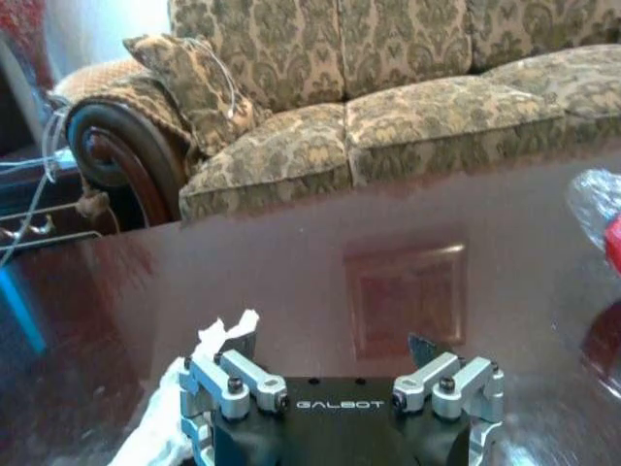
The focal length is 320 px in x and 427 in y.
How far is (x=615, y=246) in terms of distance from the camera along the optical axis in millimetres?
269

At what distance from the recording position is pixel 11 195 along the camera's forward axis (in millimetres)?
1121

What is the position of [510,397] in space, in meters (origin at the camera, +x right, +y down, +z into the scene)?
(0.136, 0.082, 0.212)

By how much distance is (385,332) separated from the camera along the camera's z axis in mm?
279

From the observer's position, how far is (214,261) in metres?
0.434

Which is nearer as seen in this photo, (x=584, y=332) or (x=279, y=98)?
(x=584, y=332)

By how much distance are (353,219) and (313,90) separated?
103.4cm

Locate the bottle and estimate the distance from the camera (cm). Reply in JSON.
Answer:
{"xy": [602, 218], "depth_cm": 29.0}

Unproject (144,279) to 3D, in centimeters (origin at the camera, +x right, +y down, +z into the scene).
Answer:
(-23.5, 4.4, 43.6)

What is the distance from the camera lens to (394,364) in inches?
9.94

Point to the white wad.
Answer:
(218, 340)

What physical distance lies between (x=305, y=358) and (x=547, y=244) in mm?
268

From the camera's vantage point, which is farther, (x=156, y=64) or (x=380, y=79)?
(x=380, y=79)

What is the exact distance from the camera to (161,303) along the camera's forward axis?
0.385 m

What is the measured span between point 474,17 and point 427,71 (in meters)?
0.237

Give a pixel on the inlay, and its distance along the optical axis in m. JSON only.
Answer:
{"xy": [408, 286], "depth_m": 0.318}

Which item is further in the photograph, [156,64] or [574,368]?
[156,64]

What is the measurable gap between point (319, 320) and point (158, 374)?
15.7cm

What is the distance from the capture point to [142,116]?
92.1cm

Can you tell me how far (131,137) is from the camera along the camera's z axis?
91.6 cm
